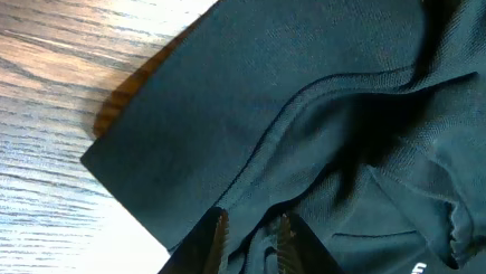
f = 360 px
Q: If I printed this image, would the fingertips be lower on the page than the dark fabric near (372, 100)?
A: Yes.
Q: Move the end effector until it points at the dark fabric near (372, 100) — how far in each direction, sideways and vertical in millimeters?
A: Right: 52 mm; up: 1 mm.
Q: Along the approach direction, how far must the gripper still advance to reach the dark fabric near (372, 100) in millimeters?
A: About 73 mm.
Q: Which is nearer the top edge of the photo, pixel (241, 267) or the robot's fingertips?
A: The robot's fingertips.
